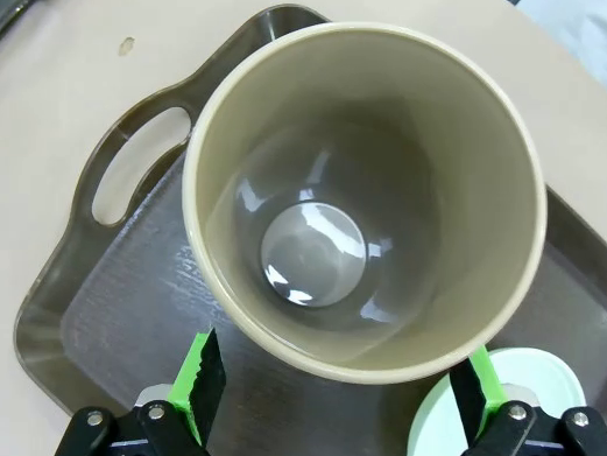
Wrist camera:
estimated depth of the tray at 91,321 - 0.234 meters.
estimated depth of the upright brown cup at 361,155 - 0.149 meters.
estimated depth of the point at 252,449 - 0.230 meters.
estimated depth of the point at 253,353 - 0.240 meters.
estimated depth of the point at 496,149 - 0.106 meters.
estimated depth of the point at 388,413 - 0.239 meters.
